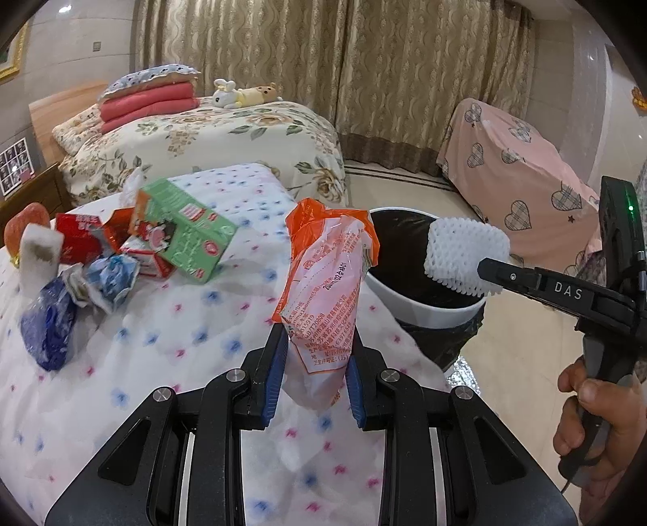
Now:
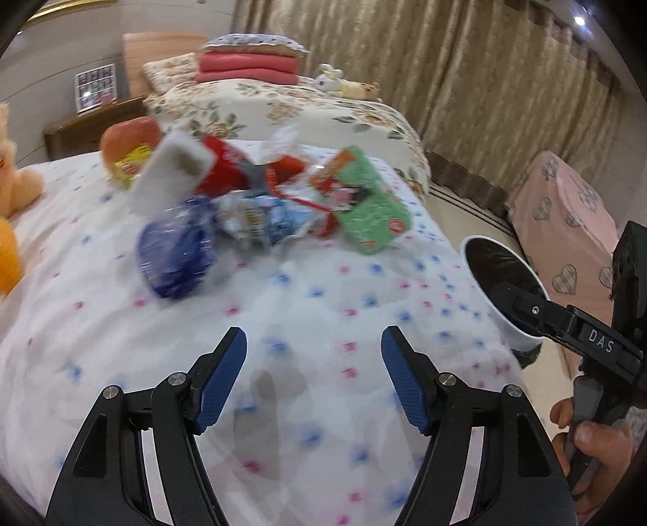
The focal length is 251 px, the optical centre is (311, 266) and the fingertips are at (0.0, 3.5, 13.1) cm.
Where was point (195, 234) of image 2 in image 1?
[46, 317]
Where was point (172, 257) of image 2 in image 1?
[38, 339]
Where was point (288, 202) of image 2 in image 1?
[123, 257]
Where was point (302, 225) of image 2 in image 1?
[133, 276]
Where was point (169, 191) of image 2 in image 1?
[43, 277]
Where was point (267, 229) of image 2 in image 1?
[102, 291]
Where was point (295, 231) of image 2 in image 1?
[130, 283]
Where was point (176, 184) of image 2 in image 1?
[44, 270]
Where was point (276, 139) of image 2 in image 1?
[126, 189]
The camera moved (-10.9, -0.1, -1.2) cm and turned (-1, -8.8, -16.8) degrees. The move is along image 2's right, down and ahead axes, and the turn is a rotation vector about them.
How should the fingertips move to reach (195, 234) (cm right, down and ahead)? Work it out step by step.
In image 1: (46, 317)
Lens distortion: too large to triangulate
Depth ≈ 14.3 cm
Right of the camera ≈ -7.2 cm
Down from the camera ≈ -1.9 cm
From the fingertips = (right, down, depth) - fingertips = (-7.2, -1.9, 14.3) - (0.0, 3.5, 13.1) = (-7.2, -5.4, 1.2) cm
If I closed now, would that point be between the fingertips? no
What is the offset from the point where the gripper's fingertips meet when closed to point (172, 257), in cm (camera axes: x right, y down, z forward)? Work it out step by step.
In image 1: (38, 339)
Lens distortion: too large to triangulate
Depth ≈ 13.5 cm
Right of the camera ≈ -8.4 cm
Down from the camera ≈ -0.5 cm
From the fingertips = (right, down, depth) - fingertips = (-8.4, -0.5, 13.5) - (0.0, 3.5, 13.1) = (-8.4, -4.0, 0.4) cm
If I closed now, would that point be between the fingertips? no
